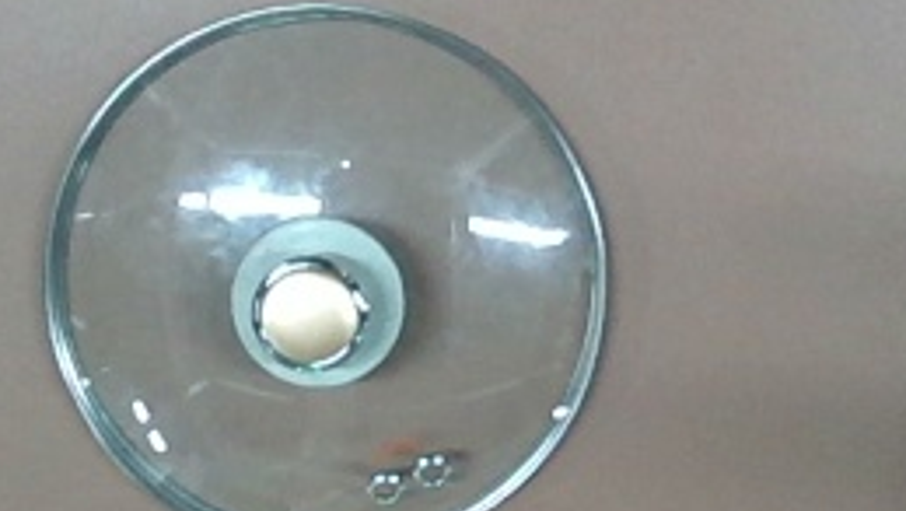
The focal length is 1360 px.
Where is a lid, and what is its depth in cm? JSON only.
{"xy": [330, 246], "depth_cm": 54.8}
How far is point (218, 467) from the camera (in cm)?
59.6
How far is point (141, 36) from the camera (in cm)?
57.5
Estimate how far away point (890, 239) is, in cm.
58.4
